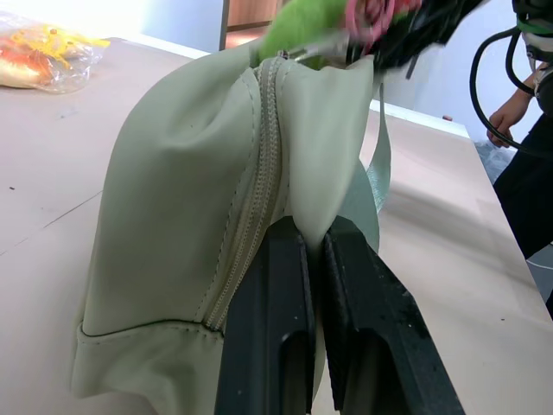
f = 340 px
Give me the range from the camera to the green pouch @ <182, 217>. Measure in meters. 0.100 meters.
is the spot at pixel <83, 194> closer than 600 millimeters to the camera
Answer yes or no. Yes.
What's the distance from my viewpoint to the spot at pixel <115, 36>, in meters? 0.783 meters.
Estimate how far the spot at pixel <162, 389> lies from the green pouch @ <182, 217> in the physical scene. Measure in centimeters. 6.8 centimeters.
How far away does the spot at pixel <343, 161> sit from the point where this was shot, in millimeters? 86 millimeters.
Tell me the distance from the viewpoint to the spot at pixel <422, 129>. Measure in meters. 0.649 meters.
